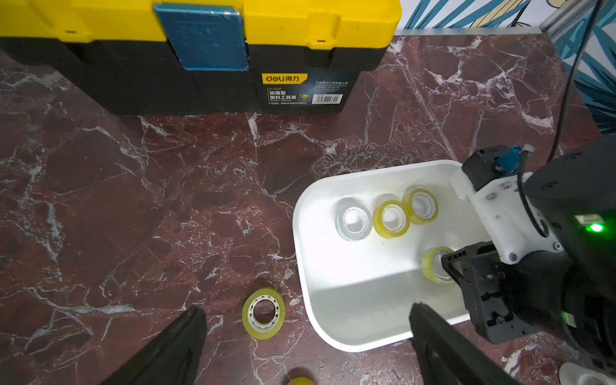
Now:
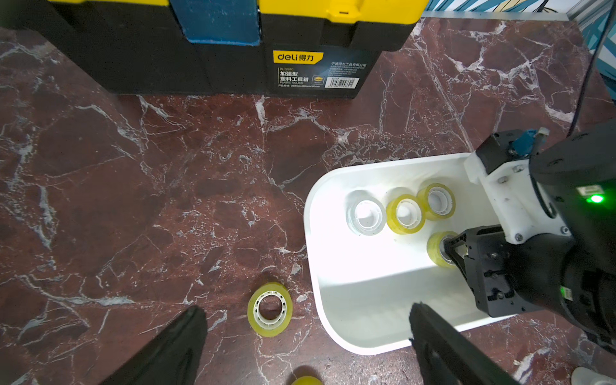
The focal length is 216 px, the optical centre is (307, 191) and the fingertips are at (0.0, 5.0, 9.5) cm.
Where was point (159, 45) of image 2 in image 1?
[159, 73]
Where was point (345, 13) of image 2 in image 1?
[322, 41]
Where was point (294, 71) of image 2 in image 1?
[282, 90]
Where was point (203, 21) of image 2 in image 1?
[197, 52]
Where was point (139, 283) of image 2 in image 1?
[140, 291]
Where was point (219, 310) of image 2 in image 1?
[215, 315]
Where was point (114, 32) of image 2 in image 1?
[118, 64]
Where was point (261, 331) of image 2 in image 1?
[255, 334]
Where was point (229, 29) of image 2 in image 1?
[221, 57]
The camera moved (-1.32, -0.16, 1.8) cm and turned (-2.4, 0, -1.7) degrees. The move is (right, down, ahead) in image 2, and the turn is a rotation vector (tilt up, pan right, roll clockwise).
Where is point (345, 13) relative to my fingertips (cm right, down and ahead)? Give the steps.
Same point in image 1: (322, 41)
Lens distortion: small
Corrected for the turn = (322, 41) rotated by (2.4, 0, 1.7) degrees = (327, 28)
Disparity in x = 327 − 345 = -18 px
Pixels from centre = 327 − 307 = 20 px
Depth = (focal length × move right − pixels from centre × move ahead) / disparity = (216 × (-1.32) − 20 × 1.8) / (-18) = (-285.12 − 36) / (-18) = -321.12 / (-18) = 17.8 cm
Right of the camera ≈ 3.2 cm
Down from the camera ≈ -13.8 cm
From the fingertips = (right, down, depth) − fingertips = (3.2, -13.8, 17.8) − (0.0, 5.0, 9.5) = (3.2, -18.8, 8.3) cm
If I closed now, would that point be between the fingertips? no
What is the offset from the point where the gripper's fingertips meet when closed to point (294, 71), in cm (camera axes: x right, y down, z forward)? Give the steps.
Same point in image 1: (282, 90)
Lens distortion: small
Corrected for the turn = (282, 90) rotated by (2.4, 0, 1.7) degrees = (285, 78)
Disparity in x = 285 − 294 = -9 px, too small to triangulate
Depth by eye ≈ 25.5 cm
Right of the camera ≈ -1.5 cm
Down from the camera ≈ -13.3 cm
From the fingertips = (right, down, depth) − fingertips = (-1.5, -13.3, 25.5) − (0.0, 5.0, 9.5) = (-1.5, -18.3, 16.0) cm
If I closed now, would that point be between the fingertips? no
